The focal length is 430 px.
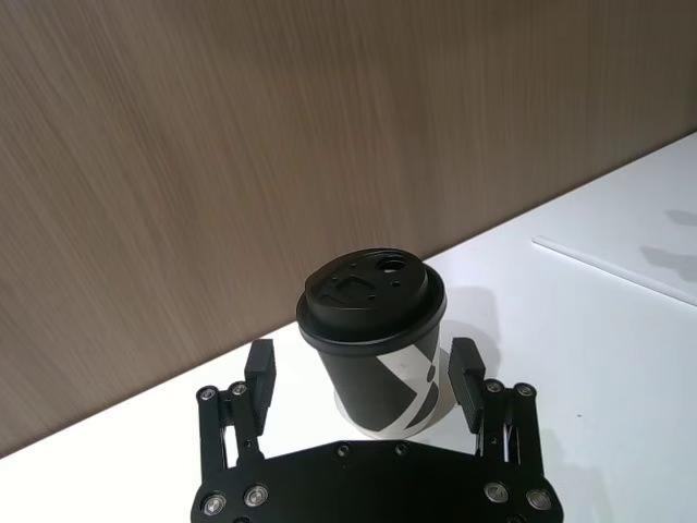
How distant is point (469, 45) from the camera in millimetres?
384

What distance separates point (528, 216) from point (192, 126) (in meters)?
0.372

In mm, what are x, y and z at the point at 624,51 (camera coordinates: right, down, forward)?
(309, -241, 476)

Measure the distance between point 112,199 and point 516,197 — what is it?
1.314 ft

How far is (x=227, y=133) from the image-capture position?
321 millimetres

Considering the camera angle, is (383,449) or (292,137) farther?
(292,137)

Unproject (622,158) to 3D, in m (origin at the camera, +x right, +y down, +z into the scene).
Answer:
(0.350, -0.139, 0.545)

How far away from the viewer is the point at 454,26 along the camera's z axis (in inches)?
14.61

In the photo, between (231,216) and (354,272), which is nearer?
(354,272)

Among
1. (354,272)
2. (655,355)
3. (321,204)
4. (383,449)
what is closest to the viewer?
(383,449)

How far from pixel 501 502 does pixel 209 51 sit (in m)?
0.315

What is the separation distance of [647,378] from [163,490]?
33.8 centimetres

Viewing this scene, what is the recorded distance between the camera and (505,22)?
39.2cm

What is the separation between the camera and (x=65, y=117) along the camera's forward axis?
27.5cm

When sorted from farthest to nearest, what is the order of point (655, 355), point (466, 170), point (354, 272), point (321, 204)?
point (466, 170), point (321, 204), point (655, 355), point (354, 272)

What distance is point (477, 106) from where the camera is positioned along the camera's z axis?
412 millimetres

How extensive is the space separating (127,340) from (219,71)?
223 millimetres

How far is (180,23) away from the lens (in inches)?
11.16

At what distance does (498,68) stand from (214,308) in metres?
0.346

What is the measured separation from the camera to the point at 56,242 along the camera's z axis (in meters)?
0.299

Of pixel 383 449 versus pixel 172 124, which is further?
pixel 172 124

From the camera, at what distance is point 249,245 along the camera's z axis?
36.3 cm

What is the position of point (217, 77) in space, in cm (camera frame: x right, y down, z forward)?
(-9.4, -13.5, 30.4)
